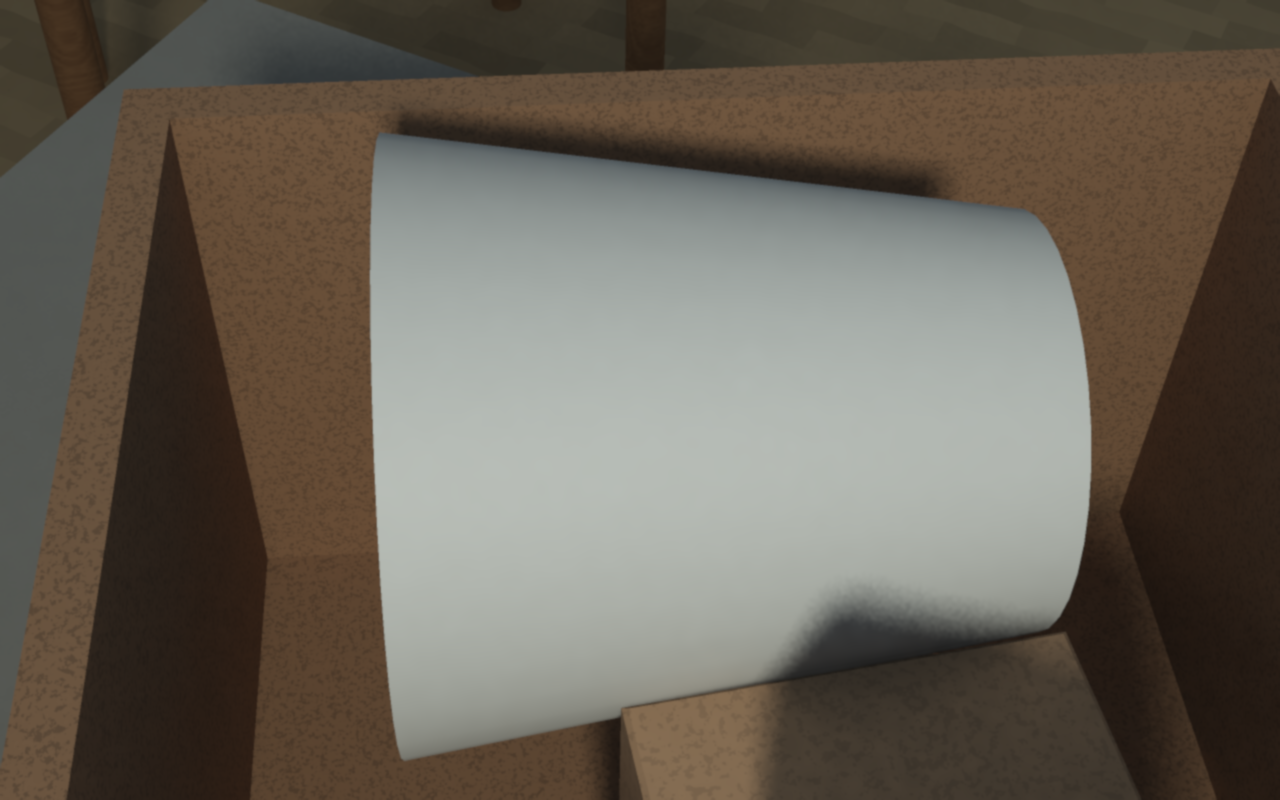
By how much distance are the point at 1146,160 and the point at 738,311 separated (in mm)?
120

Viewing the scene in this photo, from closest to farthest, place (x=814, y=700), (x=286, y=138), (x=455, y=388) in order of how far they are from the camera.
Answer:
(x=455, y=388) → (x=814, y=700) → (x=286, y=138)

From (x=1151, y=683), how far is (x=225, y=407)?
0.190m

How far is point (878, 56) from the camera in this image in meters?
1.606

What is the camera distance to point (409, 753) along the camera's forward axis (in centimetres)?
23.8

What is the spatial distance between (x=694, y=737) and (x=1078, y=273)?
0.138 meters

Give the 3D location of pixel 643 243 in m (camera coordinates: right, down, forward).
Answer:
(0.000, -0.020, 0.226)

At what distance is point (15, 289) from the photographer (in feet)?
1.411

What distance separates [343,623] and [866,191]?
163 mm

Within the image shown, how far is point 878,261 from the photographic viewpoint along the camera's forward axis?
0.761 feet

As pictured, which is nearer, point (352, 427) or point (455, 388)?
point (455, 388)

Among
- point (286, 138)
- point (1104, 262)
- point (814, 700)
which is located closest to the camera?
point (814, 700)

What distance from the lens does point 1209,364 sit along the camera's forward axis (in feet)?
1.088

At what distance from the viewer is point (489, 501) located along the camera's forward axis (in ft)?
0.698

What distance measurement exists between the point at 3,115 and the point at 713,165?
1.360m

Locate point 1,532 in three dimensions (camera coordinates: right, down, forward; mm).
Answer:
(-137, 28, 380)

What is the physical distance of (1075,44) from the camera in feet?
5.328

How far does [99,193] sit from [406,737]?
0.875 ft

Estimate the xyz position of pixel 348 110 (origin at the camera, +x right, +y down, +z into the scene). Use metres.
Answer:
(-0.048, -0.047, 0.289)

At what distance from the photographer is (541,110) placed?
0.292m

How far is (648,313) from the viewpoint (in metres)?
0.220

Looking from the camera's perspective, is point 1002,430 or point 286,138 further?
point 286,138
